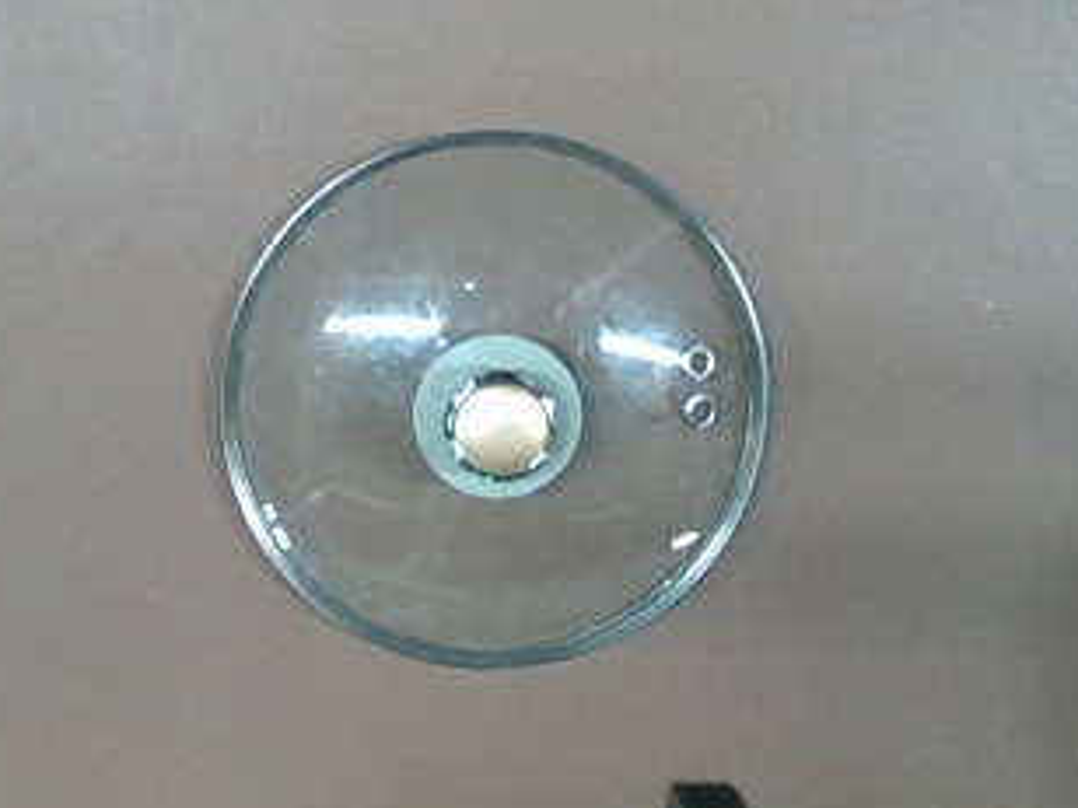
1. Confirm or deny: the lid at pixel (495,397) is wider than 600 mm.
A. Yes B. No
B. No
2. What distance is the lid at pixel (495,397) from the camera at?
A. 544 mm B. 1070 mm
A. 544 mm
